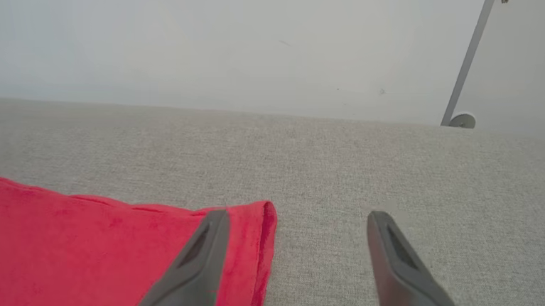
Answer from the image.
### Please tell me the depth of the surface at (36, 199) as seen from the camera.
Depth: 23.2 centimetres.

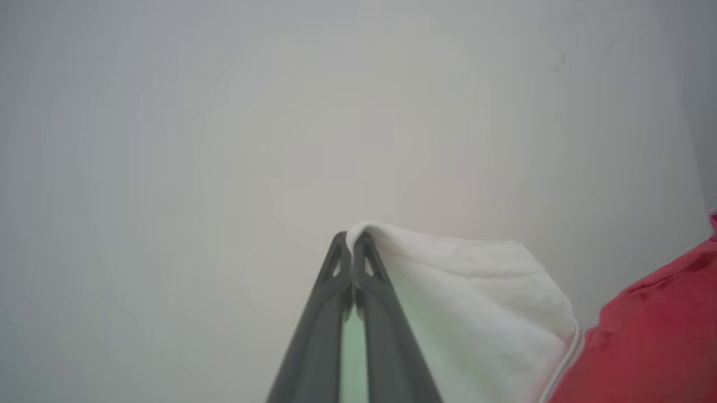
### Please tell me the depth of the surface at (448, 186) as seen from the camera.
Depth: 43.9 centimetres.

